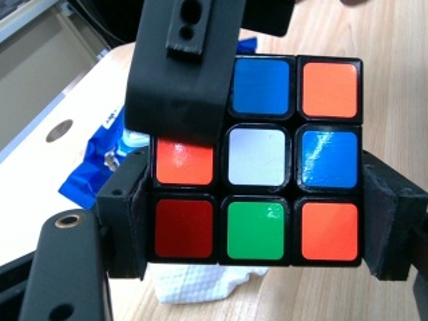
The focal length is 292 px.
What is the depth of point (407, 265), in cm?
7.4
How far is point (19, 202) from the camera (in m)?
0.348
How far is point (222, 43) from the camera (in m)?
0.087
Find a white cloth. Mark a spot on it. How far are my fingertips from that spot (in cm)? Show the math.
Where the fingertips would meet: at (242, 165), depth: about 11.2 cm
White cloth: at (207, 284), depth: about 18.0 cm
Ahead = object depth - fingertip depth = 18.0 - 11.2 = 6.8 cm
Right of the fingertips: about -1.5 cm
Down from the fingertips: about 7.5 cm
Straight-line distance = sqrt(ahead^2 + right^2 + down^2) = sqrt(6.8^2 + (-1.5)^2 + 7.5^2) = 10.2 cm
